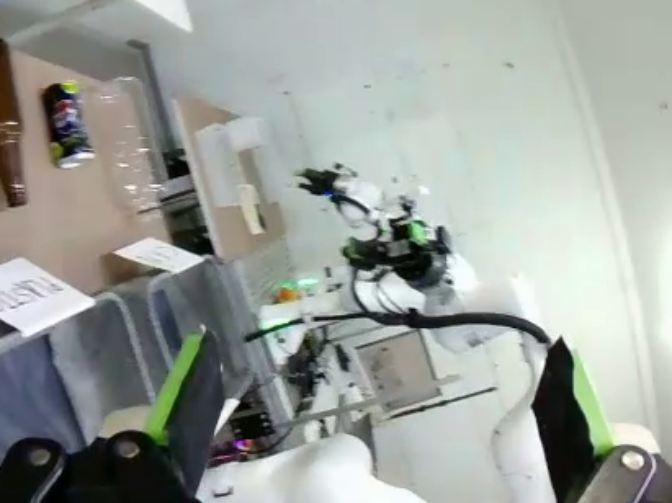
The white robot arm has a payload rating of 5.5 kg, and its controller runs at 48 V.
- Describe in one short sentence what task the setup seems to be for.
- A robot seems to be sorting items into labelled bins for recycling.
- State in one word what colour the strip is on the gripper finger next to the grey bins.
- Green
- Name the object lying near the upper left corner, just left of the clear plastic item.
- a dark drink can
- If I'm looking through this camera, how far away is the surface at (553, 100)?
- Roughly 11.4 feet.
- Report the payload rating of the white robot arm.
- The white robot arm's payload rating is 5.5 kg.
